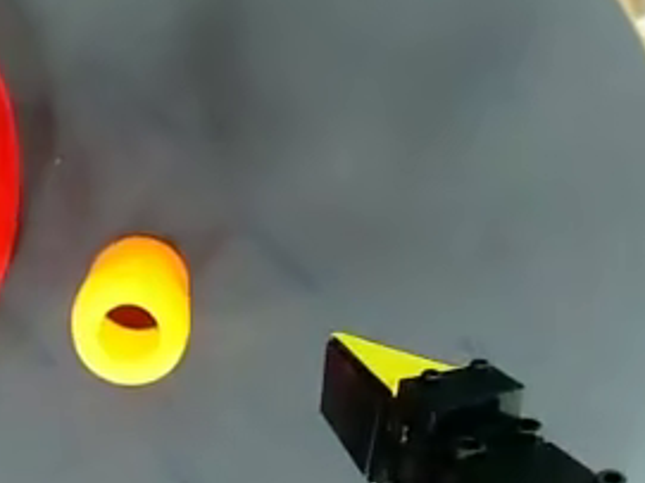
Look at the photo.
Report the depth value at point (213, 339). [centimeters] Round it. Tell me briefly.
The estimated depth of point (213, 339) from the camera is 17 cm.
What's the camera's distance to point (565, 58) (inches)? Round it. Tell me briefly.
Point (565, 58) has a depth from the camera of 8 in.
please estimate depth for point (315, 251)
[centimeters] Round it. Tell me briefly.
The range from the camera to point (315, 251) is 17 cm.
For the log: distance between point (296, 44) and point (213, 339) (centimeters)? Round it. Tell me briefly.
The segment joining point (296, 44) and point (213, 339) has a length of 10 cm.
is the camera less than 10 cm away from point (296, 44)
No.
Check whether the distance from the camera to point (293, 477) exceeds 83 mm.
Yes.
